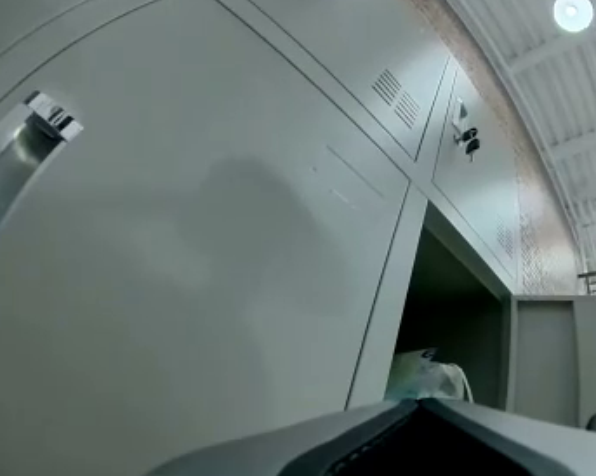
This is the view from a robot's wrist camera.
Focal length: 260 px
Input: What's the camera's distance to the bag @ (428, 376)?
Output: 260 mm
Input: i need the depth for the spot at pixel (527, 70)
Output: 2325 mm
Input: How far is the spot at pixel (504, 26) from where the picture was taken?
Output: 2212 mm
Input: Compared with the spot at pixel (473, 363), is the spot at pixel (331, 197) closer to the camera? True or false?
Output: true
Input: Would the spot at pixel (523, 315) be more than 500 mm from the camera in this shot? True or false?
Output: false
